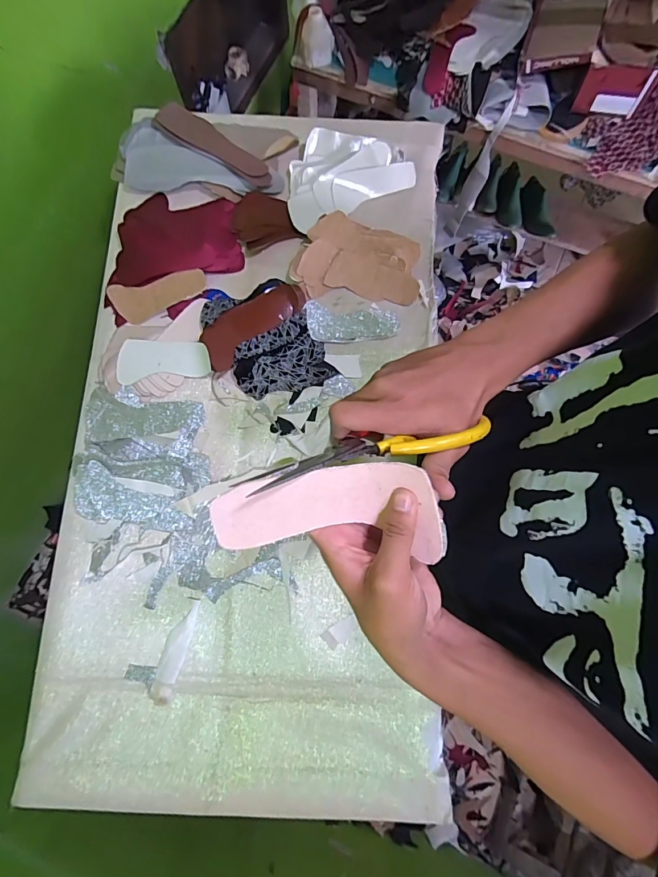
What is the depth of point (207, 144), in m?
0.753
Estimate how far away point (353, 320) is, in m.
0.709
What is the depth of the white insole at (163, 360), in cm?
67.8
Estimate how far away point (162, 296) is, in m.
0.712
